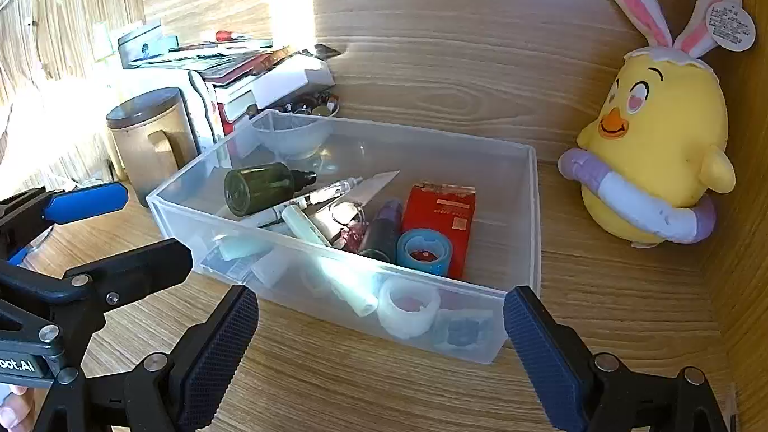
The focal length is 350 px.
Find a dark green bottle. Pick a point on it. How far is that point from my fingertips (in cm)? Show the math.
Where the fingertips would meet: pixel (381, 294), depth ≈ 12.9 cm
Dark green bottle: pixel (259, 186), depth ≈ 27.3 cm
Forward = object depth − fingertip depth = 27.3 − 12.9 = 14.4 cm
Right of the fingertips ≈ -9.9 cm
Down from the fingertips ≈ -4.7 cm
Distance = √(forward² + right² + down²) = √(14.4² + (-9.9)² + (-4.7)²) = 18.1 cm
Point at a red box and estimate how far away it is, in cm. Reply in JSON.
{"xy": [439, 214], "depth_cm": 27.0}
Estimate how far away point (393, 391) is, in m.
0.179
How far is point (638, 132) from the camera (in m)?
0.207
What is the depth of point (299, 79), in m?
0.345
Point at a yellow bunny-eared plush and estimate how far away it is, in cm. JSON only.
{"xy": [656, 159], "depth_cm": 19.4}
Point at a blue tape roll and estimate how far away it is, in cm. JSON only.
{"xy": [422, 253], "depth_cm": 24.4}
